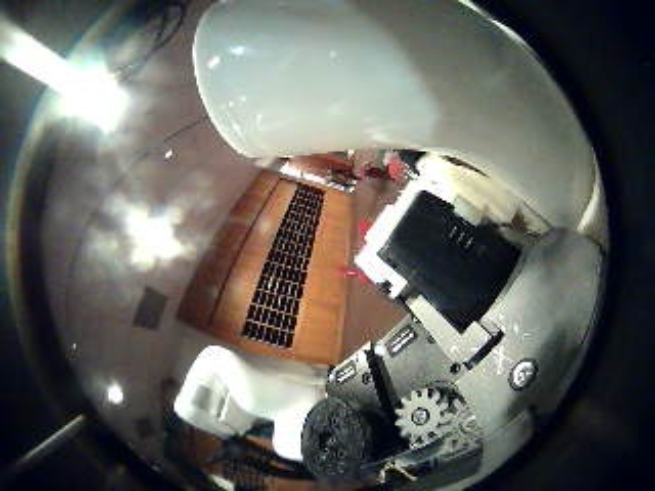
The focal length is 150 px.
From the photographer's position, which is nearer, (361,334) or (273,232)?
(361,334)

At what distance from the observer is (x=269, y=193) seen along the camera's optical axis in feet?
12.423

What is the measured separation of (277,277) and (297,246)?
0.816m

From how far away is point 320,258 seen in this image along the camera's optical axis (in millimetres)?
3411

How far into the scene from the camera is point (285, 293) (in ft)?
9.490

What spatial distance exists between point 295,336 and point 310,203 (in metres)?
3.111

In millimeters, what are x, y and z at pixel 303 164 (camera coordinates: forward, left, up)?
(4571, 685, 2419)

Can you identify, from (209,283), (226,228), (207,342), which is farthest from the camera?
(226,228)

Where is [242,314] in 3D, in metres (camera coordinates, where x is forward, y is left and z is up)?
(2.453, 1.502, -1.309)

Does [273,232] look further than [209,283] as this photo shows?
Yes

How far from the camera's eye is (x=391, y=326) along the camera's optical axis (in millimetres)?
1473

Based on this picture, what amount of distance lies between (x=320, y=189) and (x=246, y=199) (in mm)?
2045

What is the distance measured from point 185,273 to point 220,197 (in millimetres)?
1627

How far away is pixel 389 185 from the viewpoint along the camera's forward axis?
2.394 m

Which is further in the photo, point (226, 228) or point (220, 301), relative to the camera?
point (226, 228)

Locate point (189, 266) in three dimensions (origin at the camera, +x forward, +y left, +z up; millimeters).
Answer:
(2322, 2577, -480)

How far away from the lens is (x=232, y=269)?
108.45 inches

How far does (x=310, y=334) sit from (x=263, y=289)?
1232mm

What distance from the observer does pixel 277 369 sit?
214.1cm

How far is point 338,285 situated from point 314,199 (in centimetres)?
232.6

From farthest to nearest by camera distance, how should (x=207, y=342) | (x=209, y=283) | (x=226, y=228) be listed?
1. (x=226, y=228)
2. (x=209, y=283)
3. (x=207, y=342)

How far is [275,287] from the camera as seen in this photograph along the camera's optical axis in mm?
2892

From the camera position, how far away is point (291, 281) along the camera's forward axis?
3046mm
